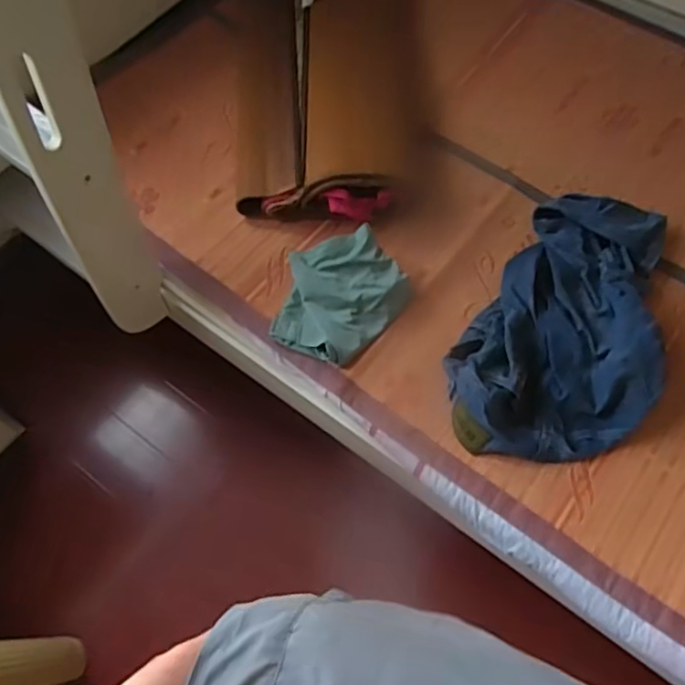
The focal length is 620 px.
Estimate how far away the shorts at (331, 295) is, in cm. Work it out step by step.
Edges: (271, 336), (373, 234)
Real size ≈ 26.0 cm
Apparent size = √((373 - 271)² + (336 - 234)²) = 144 px
Distance from the camera = focal length × real size / apparent size = 620 × 26.0 / 144 = 111.9 cm
